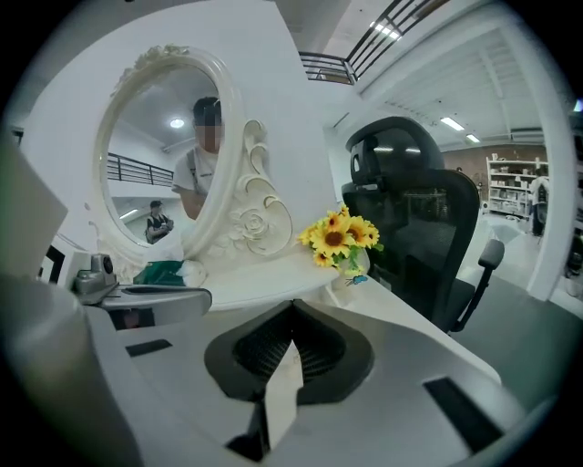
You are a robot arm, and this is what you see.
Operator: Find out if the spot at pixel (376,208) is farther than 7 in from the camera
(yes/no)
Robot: yes
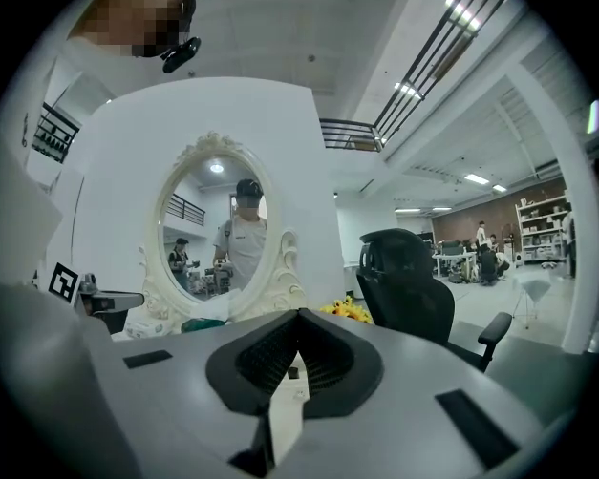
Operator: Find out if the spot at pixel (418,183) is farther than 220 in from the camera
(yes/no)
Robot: no
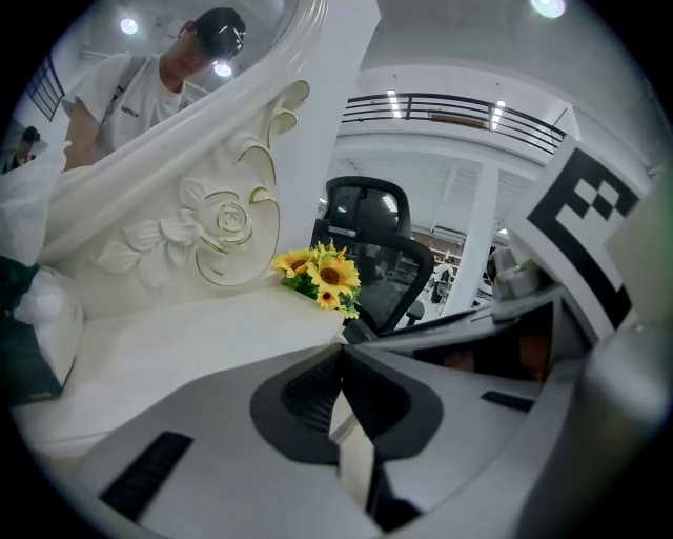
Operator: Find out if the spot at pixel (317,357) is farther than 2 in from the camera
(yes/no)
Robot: yes
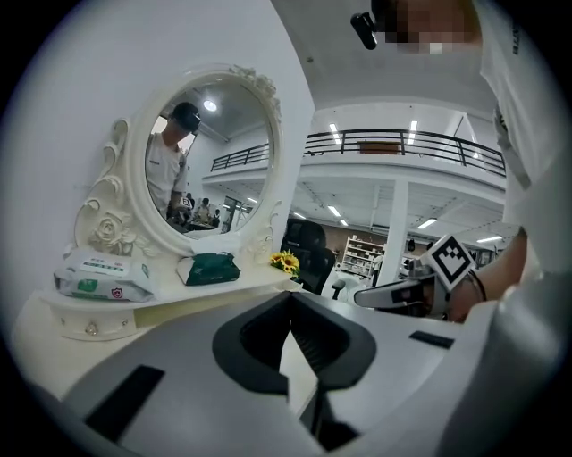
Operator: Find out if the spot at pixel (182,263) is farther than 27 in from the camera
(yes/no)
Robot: no
